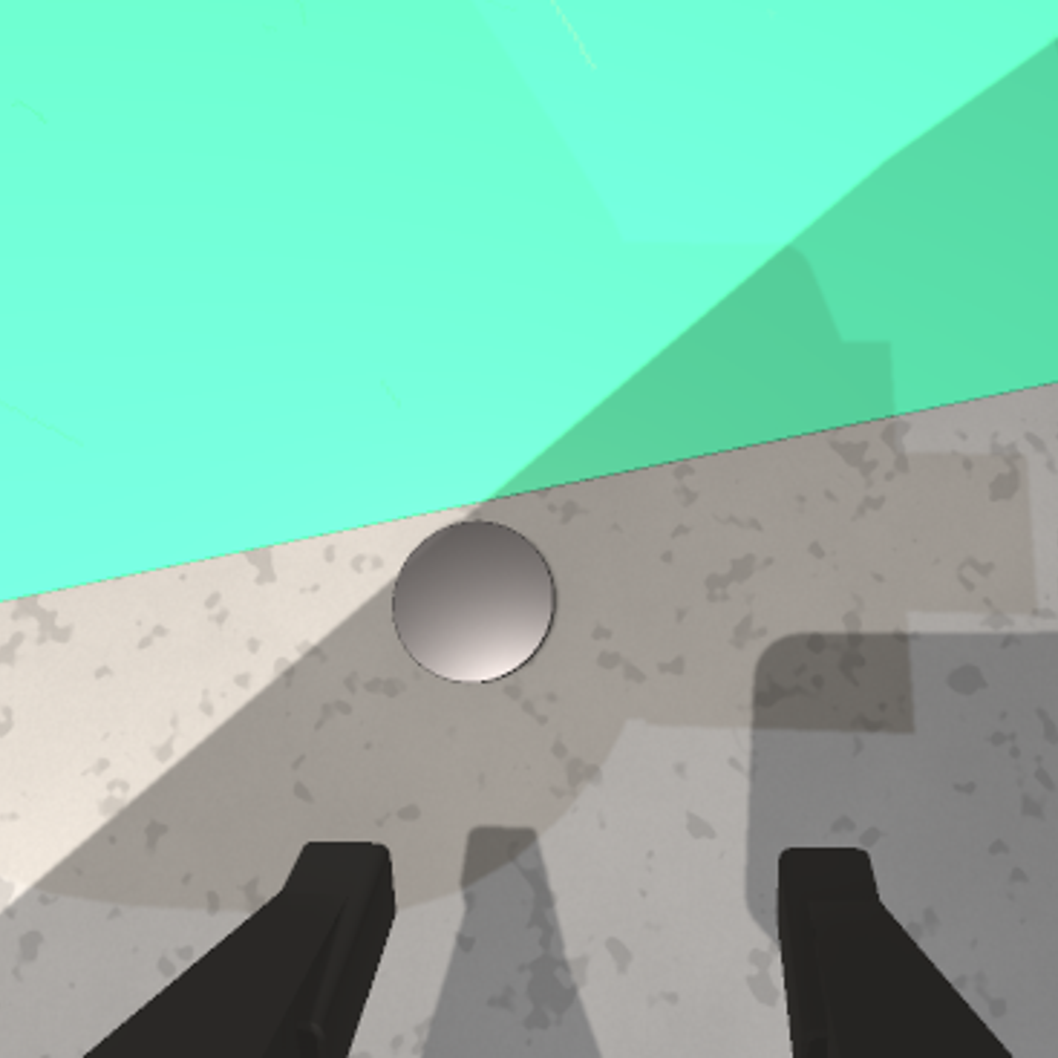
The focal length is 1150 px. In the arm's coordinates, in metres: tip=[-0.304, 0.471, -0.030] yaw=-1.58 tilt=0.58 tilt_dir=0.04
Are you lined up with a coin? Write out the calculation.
Coin: pixel (474, 603)
Going straight down, the gripper lands at: (619, 850)
Offset right in the image ≈ -0.023 m
Offset up in the image ≈ 0.037 m
Image right, in the arm's axes = (cos(yaw), sin(yaw)) = (cos(-1.58), sin(-1.58)) = (-0.009, -1.000)
Image up, in the arm's axes = (-sin(yaw), cos(yaw)) = (1.000, -0.009)
Move = offset right × image right + offset up × image up = -0.023 × (-0.009, -1.000) + 0.037 × (1.000, -0.009) = (0.037, 0.023) m
New position = tip + move = (-0.304, 0.471) + (0.037, 0.023) = (-0.267, 0.494) m
Length of the move = √(0.037² + 0.023²) = 0.044 m
Lined up (within 0.02 m)? 0.044 ≥ 0.02, so no
